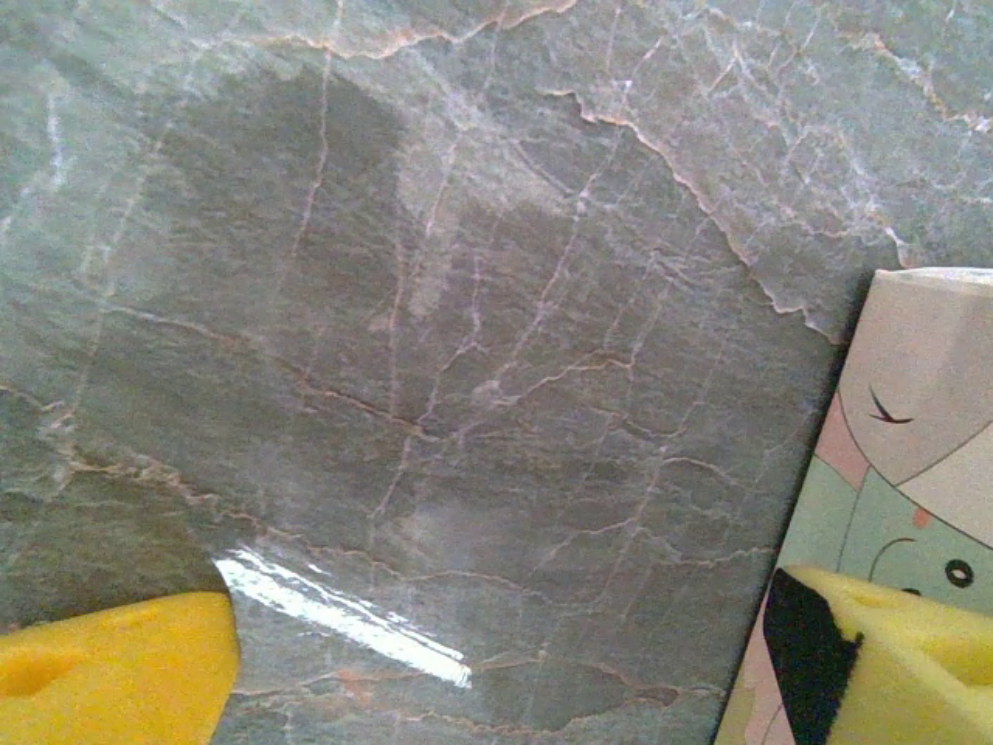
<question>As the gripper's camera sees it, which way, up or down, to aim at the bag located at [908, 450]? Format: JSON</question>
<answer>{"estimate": "up"}</answer>
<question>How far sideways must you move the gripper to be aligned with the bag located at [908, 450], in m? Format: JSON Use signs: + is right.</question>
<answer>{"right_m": 0.065}</answer>
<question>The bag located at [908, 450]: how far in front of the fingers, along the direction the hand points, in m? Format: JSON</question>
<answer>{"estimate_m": 0.012}</answer>
